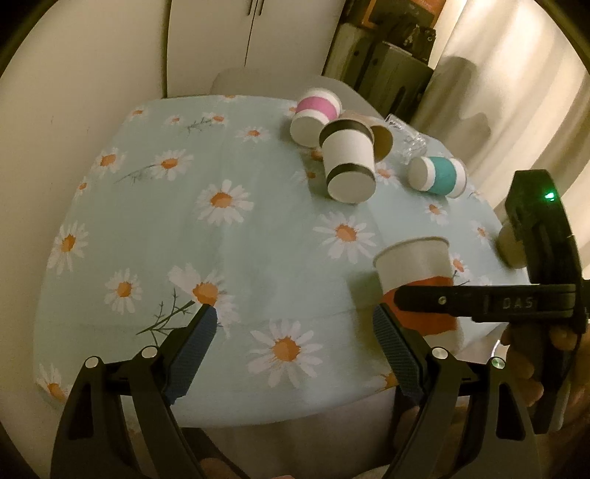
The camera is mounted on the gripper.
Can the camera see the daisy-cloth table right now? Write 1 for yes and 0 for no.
1
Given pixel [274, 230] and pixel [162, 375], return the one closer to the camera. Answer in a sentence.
It's pixel [162, 375].
